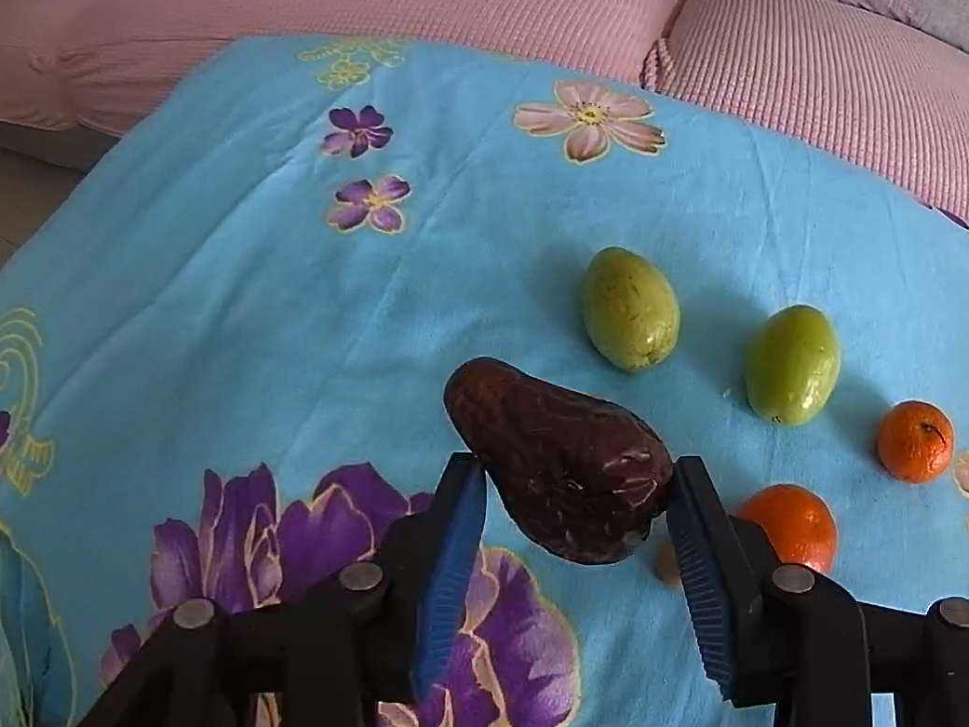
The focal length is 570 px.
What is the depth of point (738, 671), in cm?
6.2
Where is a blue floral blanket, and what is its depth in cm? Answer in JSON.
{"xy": [189, 395], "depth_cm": 18.6}
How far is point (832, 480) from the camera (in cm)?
21.0
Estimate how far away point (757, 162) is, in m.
0.32
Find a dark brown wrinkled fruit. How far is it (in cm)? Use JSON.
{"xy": [583, 475], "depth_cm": 10.7}
